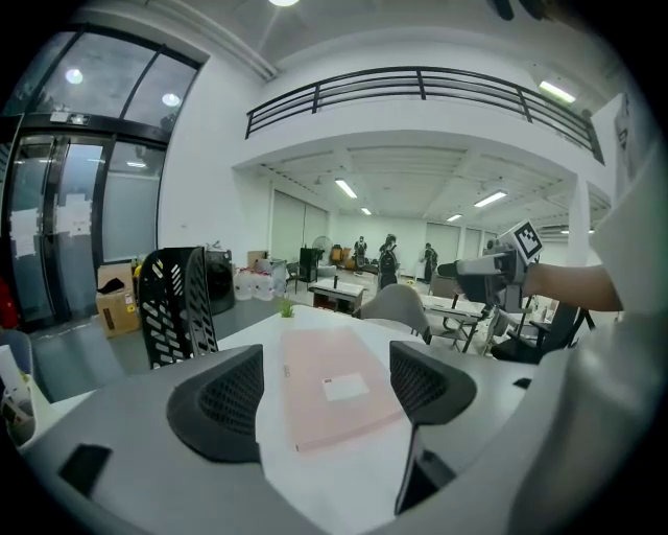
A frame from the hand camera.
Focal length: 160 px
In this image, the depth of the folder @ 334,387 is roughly 0.28m.
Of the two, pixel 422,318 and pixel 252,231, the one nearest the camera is pixel 422,318.
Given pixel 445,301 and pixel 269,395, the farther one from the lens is pixel 445,301.
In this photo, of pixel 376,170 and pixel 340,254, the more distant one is pixel 340,254.
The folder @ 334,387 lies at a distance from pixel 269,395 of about 0.14m.
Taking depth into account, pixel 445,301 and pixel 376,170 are 2.77m apart.
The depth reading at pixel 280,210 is 4.04m.
